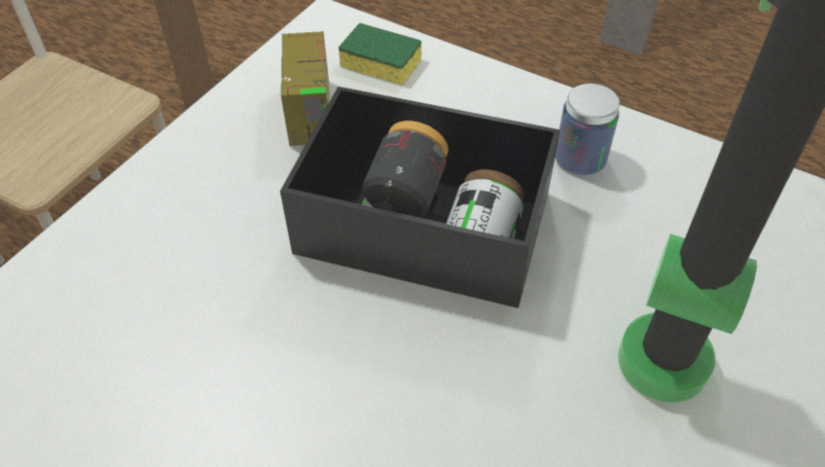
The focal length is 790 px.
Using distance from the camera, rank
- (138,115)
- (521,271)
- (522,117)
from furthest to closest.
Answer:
(138,115) → (522,117) → (521,271)

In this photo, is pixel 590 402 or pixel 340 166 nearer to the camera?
pixel 590 402

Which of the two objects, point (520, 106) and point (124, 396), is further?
point (520, 106)

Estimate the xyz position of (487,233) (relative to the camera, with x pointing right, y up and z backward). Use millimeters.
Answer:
(85, -1, -889)

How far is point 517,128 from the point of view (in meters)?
1.010

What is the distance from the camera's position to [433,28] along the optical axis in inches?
114.50

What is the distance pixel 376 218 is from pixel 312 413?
232mm

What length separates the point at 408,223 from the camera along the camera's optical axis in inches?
35.72

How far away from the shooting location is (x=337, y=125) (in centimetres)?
106.6

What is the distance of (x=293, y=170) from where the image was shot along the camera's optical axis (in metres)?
0.954

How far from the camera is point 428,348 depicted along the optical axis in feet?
3.058

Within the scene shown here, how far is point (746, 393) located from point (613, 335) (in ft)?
0.521

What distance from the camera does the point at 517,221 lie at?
96.3cm

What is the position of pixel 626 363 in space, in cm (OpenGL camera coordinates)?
(24.1, -14.7, -89.0)

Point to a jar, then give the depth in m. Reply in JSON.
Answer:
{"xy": [406, 169], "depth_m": 0.914}

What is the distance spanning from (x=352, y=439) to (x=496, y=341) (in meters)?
0.206

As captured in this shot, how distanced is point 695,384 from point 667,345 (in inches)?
2.44

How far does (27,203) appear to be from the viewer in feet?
5.698
